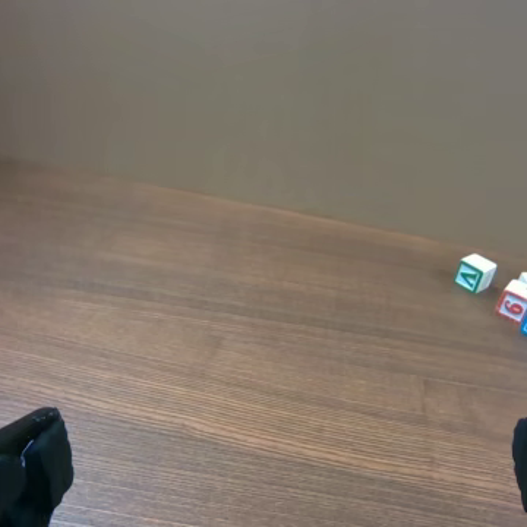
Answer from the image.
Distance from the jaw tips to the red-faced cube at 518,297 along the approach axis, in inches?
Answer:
around 13.4 inches
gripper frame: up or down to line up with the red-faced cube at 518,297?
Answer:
down
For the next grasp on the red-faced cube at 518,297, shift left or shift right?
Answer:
right
